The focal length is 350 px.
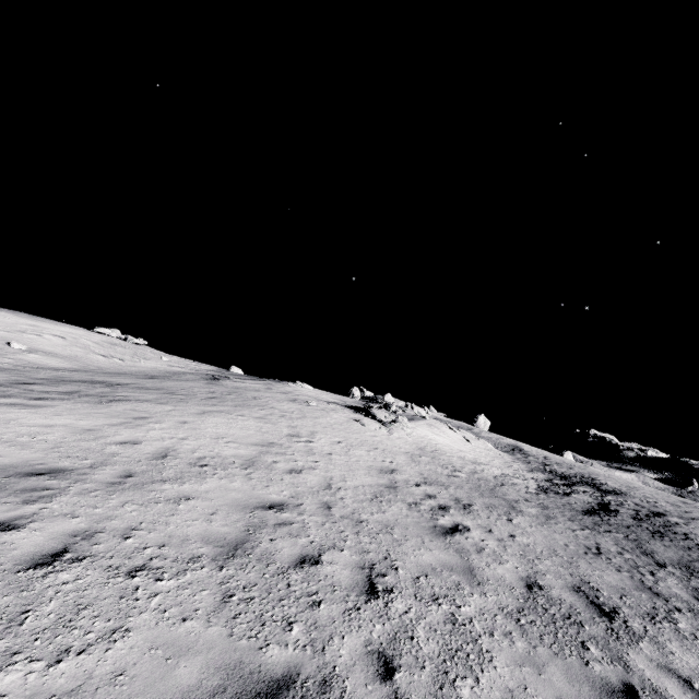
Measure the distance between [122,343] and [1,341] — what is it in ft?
28.9

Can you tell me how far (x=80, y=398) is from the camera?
37.1 ft

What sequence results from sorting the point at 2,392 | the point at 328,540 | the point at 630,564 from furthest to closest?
the point at 2,392 → the point at 630,564 → the point at 328,540

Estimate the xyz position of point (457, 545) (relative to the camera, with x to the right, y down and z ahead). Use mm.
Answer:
(2238, 4078, 7270)

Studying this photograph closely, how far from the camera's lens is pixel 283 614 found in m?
4.17

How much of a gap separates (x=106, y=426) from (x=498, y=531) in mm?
10457

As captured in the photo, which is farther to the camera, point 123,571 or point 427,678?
point 123,571

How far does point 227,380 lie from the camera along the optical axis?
2125cm

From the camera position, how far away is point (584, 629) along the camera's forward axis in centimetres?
522

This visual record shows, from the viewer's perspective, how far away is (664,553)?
384 inches

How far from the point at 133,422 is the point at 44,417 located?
1.97m

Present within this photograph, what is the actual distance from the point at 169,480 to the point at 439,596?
217 inches

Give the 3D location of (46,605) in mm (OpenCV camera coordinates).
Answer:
(-3077, 2601, 3549)

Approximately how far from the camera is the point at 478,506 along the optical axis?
10453 millimetres

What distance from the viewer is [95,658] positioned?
10.3 feet

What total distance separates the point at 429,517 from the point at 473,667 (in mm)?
4642

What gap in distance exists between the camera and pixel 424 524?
8.00 metres

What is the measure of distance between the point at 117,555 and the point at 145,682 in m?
2.00

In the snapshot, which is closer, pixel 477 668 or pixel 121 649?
pixel 121 649

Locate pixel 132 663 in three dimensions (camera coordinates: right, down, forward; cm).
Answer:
(-196, 284, 316)

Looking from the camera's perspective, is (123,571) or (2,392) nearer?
(123,571)

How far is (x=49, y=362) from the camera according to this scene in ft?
50.6

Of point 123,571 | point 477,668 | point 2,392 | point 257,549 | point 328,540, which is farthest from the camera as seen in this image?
point 2,392
